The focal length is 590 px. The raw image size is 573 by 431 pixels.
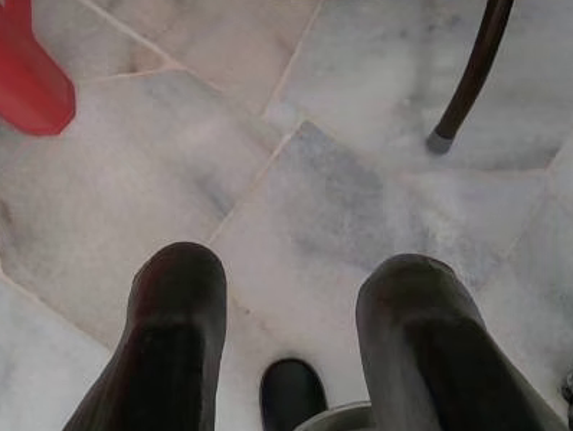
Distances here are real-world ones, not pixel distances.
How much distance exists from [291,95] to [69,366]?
15.45 inches

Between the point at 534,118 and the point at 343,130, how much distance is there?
0.705ft

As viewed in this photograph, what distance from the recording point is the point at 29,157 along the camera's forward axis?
25.98 inches

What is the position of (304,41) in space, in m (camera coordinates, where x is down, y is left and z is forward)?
(-0.199, -0.019, 0.690)

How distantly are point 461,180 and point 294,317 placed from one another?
0.24 meters

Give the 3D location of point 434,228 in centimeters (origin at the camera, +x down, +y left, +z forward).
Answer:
(1.5, -16.2, 65.9)

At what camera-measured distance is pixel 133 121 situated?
67.0 centimetres

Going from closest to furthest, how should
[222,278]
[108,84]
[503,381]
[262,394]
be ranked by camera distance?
[503,381] < [222,278] < [262,394] < [108,84]

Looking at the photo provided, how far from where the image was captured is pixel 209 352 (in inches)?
3.04

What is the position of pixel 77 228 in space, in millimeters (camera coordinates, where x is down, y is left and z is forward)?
(14, 237, 648)

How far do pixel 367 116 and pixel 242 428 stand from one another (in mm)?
373

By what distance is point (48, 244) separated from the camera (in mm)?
644

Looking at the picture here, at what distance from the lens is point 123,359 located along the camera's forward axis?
0.07m

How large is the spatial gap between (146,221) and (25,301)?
16.3 cm

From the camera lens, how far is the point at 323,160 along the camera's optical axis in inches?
26.31

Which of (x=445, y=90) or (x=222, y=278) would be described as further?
(x=445, y=90)

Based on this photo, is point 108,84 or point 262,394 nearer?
point 262,394

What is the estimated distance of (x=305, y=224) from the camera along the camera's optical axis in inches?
25.84

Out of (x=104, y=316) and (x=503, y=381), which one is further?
(x=104, y=316)

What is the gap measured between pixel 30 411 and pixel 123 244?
0.21 meters

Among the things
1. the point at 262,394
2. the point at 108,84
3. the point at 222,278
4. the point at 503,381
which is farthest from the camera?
the point at 108,84

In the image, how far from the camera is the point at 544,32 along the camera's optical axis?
700 millimetres

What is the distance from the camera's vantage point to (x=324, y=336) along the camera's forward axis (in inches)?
25.04
